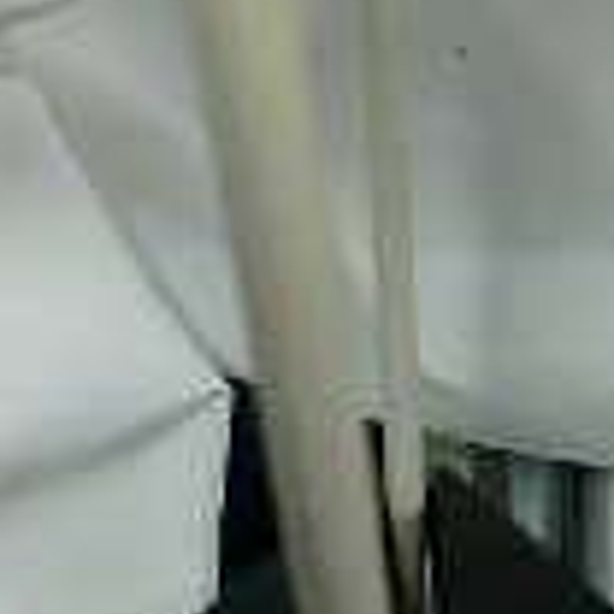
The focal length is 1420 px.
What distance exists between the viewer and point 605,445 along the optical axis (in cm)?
28.0

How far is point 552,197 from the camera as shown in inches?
10.93

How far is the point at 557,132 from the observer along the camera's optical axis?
10.94 inches

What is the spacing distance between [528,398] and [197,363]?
6.5cm

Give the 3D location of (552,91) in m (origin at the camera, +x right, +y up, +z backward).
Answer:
(0.048, 0.043, -0.278)

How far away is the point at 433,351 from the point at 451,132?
4.3cm

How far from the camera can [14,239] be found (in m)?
0.26

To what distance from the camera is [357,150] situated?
271 mm

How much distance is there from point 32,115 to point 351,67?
0.06 meters

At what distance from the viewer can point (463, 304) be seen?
27.7 cm

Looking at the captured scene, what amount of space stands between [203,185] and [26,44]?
0.04 metres

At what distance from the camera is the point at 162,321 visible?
0.849 feet

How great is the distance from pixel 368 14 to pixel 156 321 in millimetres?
71

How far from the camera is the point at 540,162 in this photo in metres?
0.28

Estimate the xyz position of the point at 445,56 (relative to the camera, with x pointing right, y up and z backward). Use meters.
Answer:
(0.027, 0.049, -0.279)

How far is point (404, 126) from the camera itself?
0.28 meters

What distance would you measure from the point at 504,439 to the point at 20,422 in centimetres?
9.4

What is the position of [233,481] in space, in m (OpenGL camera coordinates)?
(-0.014, -0.033, -0.267)
